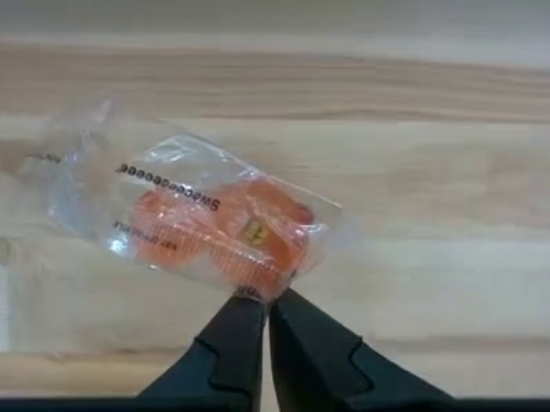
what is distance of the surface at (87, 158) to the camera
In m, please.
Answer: 0.155 m
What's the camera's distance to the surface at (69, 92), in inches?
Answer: 6.1 in
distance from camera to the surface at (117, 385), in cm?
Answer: 15.7 cm
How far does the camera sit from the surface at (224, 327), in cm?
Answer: 7.9 cm
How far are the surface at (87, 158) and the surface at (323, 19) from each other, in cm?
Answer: 9.9 cm
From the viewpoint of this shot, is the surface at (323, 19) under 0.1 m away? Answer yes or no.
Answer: No
